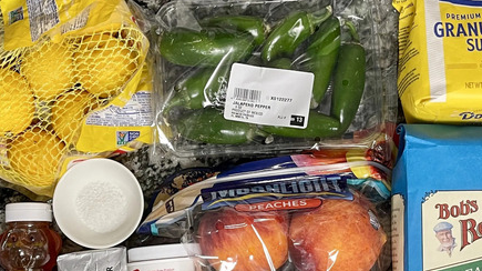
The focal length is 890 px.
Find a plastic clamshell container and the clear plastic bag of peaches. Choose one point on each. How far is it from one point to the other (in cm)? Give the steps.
Plastic clamshell container: pixel (272, 16), depth ≈ 76.0 cm
Clear plastic bag of peaches: pixel (291, 268), depth ≈ 74.3 cm
Gap in the image plane ≈ 21.5 cm
Depth gap = 76.0 − 74.3 = 1.7 cm
Total distance = √(gap in the image plane² + depth gap²) = √(21.5² + 1.7²) = 21.6 cm
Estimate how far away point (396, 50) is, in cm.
77.5
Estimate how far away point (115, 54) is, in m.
0.721
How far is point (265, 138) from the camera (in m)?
0.753
